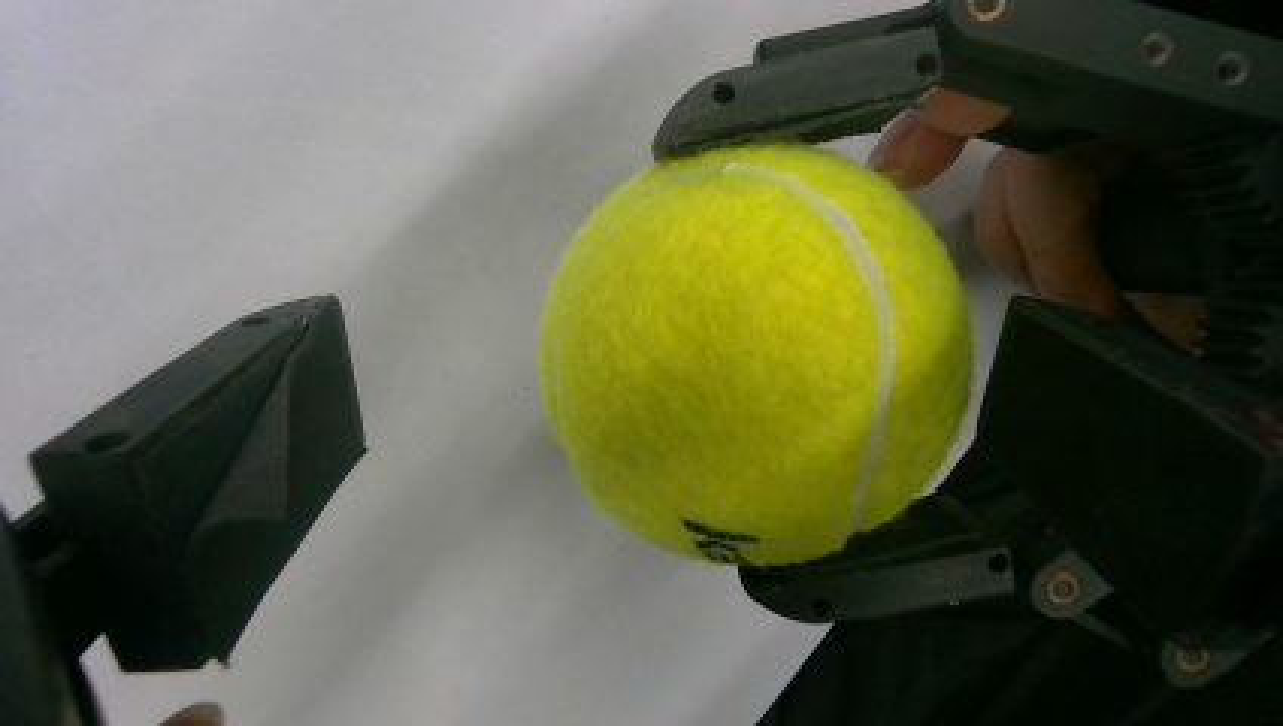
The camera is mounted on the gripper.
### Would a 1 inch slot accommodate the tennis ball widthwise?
No

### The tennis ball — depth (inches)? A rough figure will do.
About 4 inches

